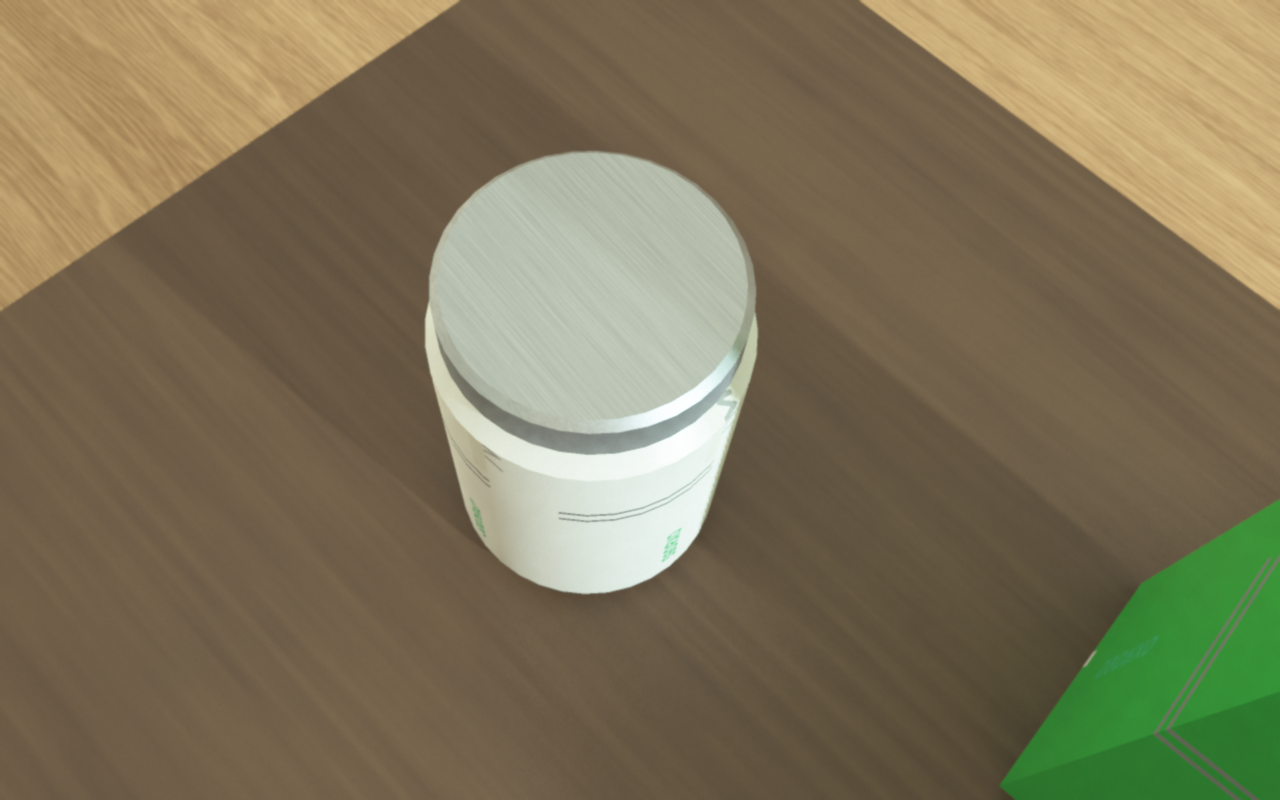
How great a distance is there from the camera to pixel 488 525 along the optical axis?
0.29 meters

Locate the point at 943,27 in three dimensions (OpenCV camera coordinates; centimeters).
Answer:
(42.3, -51.9, 157.7)

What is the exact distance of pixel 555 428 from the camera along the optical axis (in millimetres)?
221

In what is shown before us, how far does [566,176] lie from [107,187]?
1335 mm

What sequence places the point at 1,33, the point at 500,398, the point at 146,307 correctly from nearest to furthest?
the point at 500,398 < the point at 146,307 < the point at 1,33

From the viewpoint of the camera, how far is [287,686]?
30.6 cm

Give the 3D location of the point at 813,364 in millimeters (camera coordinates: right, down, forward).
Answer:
(55, -11, 356)

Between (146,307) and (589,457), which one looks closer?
(589,457)

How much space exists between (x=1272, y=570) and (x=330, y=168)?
0.974 feet

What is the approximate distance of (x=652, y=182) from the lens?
24.4cm

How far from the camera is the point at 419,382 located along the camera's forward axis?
0.35 metres

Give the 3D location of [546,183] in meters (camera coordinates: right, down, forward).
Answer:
(-0.020, -0.046, 0.243)

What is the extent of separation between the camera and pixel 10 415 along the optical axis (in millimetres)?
335

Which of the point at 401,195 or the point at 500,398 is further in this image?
the point at 401,195

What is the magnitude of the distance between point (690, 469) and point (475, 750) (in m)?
0.11

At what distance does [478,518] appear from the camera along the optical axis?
301 millimetres

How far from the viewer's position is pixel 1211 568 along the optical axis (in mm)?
275

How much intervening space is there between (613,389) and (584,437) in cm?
1.1

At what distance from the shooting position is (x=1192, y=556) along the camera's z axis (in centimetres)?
30.0

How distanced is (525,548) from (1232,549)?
0.564ft

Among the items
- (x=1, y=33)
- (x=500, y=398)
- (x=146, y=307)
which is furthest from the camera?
(x=1, y=33)

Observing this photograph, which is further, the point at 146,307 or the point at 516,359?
the point at 146,307
